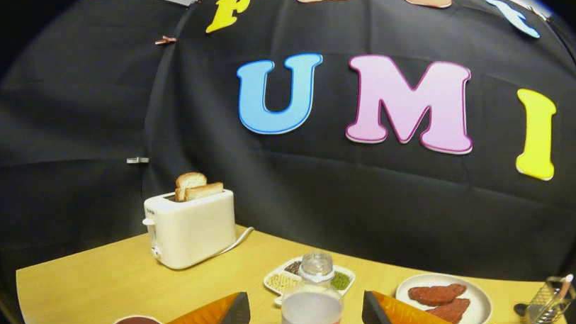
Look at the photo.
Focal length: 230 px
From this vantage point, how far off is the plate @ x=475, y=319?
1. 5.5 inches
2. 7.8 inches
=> 2
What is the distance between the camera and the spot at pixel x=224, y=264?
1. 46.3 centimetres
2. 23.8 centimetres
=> 1
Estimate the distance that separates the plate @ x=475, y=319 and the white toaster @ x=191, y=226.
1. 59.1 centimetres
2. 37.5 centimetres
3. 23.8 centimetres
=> 1
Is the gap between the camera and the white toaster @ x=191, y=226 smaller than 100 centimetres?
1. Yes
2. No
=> 1
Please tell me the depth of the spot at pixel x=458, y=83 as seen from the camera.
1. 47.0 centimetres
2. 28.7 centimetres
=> 1
